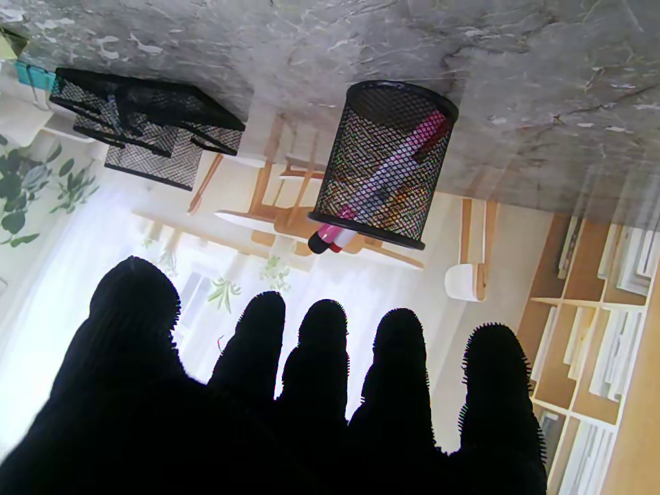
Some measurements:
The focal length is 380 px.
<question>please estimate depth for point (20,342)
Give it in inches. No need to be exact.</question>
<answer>32 inches</answer>
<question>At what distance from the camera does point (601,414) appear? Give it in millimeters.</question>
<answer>406 millimeters</answer>
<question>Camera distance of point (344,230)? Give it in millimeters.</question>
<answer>303 millimeters</answer>
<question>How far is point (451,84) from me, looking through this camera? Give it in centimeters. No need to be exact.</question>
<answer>23 centimeters</answer>
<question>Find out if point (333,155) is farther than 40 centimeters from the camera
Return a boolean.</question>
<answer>false</answer>
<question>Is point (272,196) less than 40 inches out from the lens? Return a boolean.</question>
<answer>true</answer>
